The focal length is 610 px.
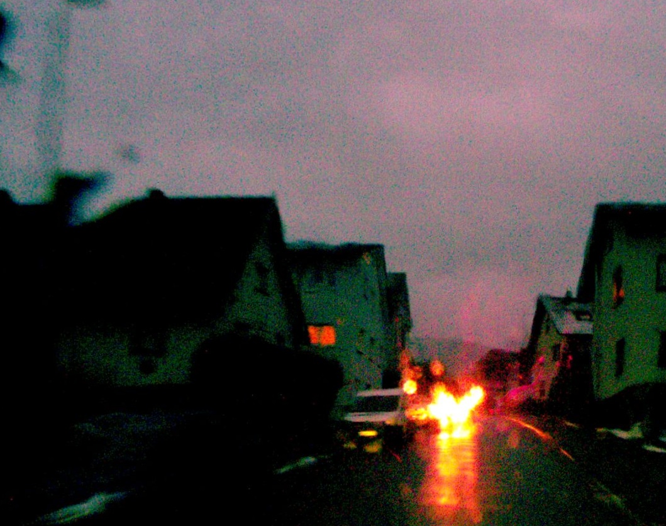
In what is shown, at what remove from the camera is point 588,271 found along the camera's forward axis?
28.7 meters

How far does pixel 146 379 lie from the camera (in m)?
20.1

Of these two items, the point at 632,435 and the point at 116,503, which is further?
the point at 632,435

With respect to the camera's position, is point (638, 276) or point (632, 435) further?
point (638, 276)

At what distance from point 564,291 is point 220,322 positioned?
4203 cm

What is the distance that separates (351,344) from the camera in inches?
1253

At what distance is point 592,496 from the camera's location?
7735 millimetres

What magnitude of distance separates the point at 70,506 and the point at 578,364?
136 feet

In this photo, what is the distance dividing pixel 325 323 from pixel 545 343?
28999mm

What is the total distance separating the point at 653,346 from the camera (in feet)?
64.6

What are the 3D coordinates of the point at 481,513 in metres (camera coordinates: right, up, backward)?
(1.78, -3.03, -7.07)

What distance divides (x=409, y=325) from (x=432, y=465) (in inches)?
2194

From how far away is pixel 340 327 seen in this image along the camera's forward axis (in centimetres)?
3212

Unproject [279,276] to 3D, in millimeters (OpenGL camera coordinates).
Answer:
(-1891, -568, -25069)

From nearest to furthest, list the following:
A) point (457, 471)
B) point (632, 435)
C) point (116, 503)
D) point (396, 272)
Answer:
point (116, 503) < point (457, 471) < point (632, 435) < point (396, 272)

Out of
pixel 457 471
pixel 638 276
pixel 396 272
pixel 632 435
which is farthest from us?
pixel 396 272

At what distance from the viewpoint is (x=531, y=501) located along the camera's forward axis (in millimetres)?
7654

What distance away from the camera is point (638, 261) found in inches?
811

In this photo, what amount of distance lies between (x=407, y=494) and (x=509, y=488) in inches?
66.3

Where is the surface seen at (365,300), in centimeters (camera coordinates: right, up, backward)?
(187, -199, -3520)

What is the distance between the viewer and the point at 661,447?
12.5m

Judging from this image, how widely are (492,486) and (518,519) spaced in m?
2.71
